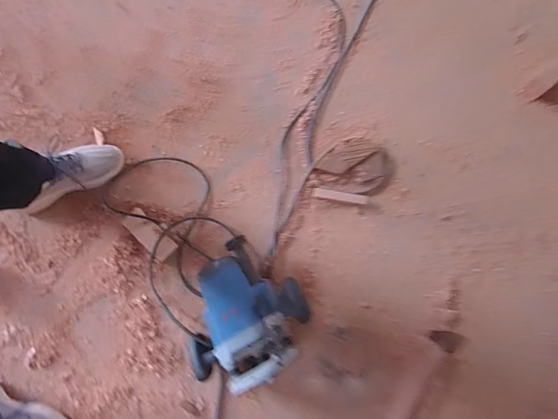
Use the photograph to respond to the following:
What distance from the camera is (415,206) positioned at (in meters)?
0.87

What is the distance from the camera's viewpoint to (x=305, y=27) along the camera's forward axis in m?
1.04

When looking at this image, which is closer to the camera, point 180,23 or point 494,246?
point 494,246

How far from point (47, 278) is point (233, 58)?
2.543 feet

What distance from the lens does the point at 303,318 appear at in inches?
25.32

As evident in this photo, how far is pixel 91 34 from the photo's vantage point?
3.232 ft

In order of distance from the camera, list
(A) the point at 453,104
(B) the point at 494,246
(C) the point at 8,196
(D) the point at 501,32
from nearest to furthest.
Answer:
1. (C) the point at 8,196
2. (B) the point at 494,246
3. (A) the point at 453,104
4. (D) the point at 501,32

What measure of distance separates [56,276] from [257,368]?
53.1 centimetres

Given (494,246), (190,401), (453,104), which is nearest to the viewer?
(190,401)

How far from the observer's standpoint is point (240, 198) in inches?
33.49

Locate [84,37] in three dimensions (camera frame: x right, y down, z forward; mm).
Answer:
(-587, -518, 978)

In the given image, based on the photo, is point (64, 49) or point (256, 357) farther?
point (64, 49)

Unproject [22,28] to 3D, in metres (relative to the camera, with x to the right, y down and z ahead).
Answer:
(-0.764, -0.540, 0.966)

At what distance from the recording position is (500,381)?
0.71 meters

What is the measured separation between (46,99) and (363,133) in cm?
89.1

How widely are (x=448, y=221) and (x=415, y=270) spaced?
6.46 inches

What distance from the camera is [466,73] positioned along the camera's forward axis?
0.97m

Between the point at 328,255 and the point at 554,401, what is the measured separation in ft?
1.88

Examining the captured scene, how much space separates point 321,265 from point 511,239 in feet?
1.58

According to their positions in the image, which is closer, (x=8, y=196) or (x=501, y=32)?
(x=8, y=196)

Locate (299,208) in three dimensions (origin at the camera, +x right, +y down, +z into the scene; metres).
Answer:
(0.054, -0.003, 0.849)

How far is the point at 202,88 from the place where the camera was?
0.95 meters

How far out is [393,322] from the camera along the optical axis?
0.76 m
